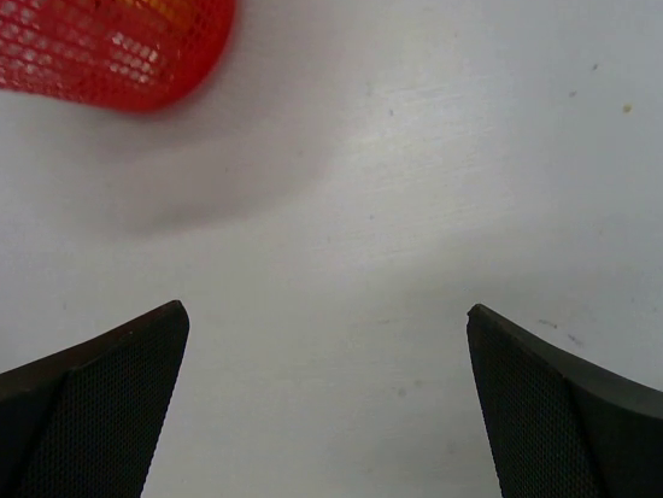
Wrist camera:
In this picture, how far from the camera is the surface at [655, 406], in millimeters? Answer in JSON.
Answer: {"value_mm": 68}
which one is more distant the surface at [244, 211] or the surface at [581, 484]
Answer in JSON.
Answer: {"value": "surface at [244, 211]"}
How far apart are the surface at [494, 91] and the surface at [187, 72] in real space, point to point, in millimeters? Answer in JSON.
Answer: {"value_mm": 232}
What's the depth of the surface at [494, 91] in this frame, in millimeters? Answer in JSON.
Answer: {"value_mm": 330}
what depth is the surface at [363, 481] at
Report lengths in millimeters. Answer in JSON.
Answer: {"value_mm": 366}
